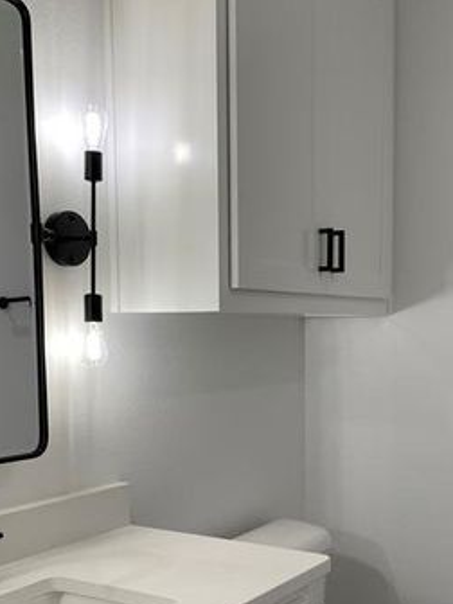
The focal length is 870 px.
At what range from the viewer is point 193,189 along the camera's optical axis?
1746 millimetres

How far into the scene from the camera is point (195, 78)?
175cm

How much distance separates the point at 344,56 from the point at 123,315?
0.86 meters

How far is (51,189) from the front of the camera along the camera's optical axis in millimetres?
1736

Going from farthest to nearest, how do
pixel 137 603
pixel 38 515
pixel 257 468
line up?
pixel 257 468 > pixel 38 515 > pixel 137 603

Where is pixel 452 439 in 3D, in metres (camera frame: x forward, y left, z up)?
(2.35, -0.63, -0.38)

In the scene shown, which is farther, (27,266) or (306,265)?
(306,265)

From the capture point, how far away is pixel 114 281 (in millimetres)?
1855

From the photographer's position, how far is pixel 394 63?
247 cm

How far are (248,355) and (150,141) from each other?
725mm

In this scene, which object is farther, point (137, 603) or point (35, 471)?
point (35, 471)

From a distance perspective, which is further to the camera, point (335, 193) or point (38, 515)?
point (335, 193)

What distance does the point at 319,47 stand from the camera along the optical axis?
6.75 ft

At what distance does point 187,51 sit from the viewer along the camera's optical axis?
1.76 meters

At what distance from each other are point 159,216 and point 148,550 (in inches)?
26.3

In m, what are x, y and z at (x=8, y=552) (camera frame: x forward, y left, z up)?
(1.56, 0.40, -0.46)

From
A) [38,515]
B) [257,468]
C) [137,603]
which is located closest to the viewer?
[137,603]

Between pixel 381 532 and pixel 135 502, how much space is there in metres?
0.89

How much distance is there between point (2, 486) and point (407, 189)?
1.42 metres

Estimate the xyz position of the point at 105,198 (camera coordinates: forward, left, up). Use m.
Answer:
(1.86, 0.25, 0.21)

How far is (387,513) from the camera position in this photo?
2.46m

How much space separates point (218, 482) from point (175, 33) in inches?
42.0

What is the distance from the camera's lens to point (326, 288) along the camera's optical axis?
2075mm
